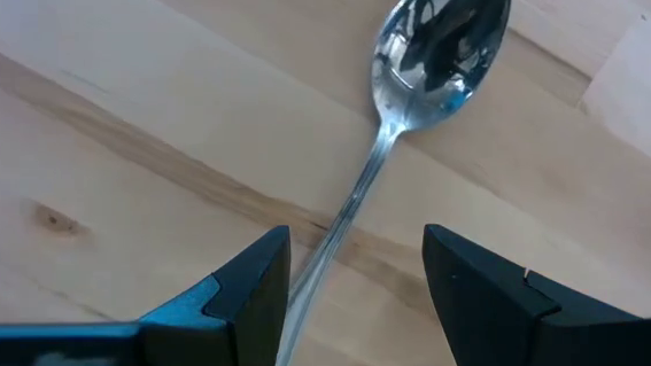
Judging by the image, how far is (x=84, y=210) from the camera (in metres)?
0.146

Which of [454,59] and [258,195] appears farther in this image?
[258,195]

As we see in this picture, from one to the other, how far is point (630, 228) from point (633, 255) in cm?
1.2

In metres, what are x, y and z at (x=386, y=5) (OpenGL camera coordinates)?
(0.022, 0.065, -0.136)

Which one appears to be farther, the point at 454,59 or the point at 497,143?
the point at 497,143

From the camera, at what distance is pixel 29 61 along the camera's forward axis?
5.36 inches

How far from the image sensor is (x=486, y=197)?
149mm

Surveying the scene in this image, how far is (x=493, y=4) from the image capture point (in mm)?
117

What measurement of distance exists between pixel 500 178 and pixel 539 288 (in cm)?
8.8

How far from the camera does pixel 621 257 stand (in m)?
0.155

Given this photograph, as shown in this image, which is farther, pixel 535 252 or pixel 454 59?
pixel 535 252

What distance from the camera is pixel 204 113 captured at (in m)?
0.141

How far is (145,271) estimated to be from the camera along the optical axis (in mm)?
151

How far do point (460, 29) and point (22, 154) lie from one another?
0.540 ft

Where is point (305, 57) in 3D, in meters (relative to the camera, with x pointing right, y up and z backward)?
(-0.007, 0.046, -0.139)

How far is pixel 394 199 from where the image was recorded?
0.486ft

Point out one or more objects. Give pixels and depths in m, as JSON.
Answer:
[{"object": "metal spoon", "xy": [441, 34], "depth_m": 0.120}]

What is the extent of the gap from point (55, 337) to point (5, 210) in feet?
0.492
